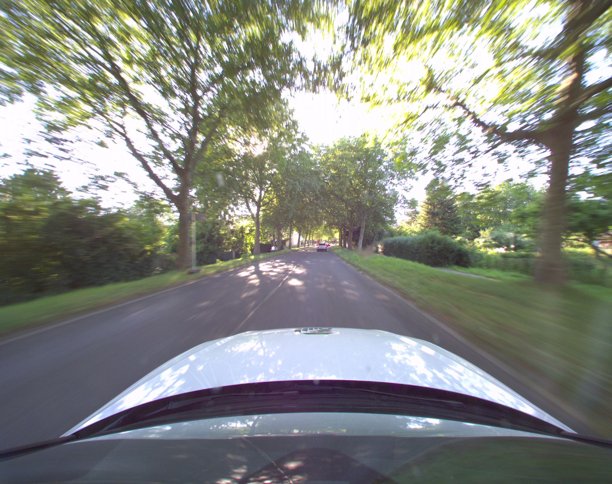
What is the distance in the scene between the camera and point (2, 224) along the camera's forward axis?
33.1ft

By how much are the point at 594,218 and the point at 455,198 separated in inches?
398

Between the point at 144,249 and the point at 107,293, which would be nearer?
the point at 107,293

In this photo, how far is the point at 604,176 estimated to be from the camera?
403 inches

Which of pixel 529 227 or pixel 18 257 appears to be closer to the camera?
pixel 18 257

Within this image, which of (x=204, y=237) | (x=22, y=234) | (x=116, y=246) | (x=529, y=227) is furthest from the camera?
(x=204, y=237)

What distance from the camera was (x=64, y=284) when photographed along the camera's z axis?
11.6 metres

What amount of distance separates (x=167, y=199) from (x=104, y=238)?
407 centimetres

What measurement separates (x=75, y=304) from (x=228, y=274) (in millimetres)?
6085

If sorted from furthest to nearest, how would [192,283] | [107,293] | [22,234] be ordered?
1. [22,234]
2. [192,283]
3. [107,293]

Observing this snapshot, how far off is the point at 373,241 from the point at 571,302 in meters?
45.8

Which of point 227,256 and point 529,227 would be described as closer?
point 529,227

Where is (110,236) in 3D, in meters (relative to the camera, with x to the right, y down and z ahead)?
(-11.56, -0.25, 13.21)

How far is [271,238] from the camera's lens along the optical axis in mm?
77931

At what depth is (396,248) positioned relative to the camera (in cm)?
2995

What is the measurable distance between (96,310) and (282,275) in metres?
6.72

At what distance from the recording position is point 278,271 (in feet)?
40.9

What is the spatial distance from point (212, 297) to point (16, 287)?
10919 mm

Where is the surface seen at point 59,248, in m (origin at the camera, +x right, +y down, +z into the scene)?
(-11.96, 0.37, 10.92)

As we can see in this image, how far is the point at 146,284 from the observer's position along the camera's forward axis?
8.04 metres

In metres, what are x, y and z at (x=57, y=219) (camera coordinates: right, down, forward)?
(-11.56, -0.96, 10.46)

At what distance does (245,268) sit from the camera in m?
14.4

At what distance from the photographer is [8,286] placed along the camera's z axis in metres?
10.2
